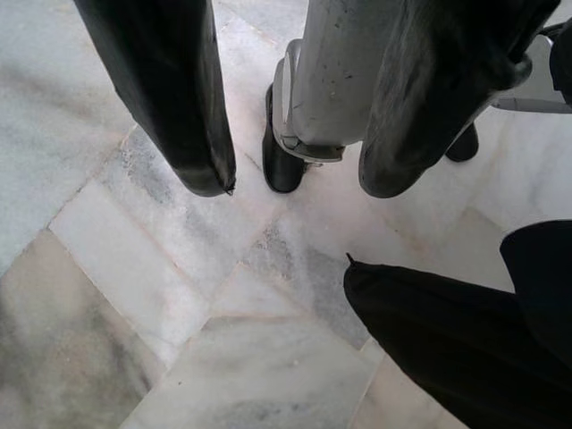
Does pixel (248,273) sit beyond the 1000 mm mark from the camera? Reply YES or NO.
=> NO
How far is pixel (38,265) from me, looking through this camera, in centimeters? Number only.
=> 58.3
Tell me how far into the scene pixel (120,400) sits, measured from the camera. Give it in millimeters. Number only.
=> 586
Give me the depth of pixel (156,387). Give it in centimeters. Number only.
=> 59.2
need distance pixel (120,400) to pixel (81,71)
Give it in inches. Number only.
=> 21.6
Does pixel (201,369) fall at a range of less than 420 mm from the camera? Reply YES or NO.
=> NO
